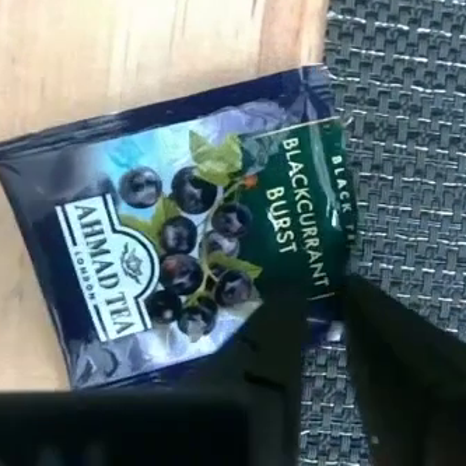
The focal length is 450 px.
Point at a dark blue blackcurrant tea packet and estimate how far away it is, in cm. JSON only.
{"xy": [184, 205], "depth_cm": 9.7}
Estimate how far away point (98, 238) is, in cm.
9.6
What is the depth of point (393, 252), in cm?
10.6
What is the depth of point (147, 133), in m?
0.096
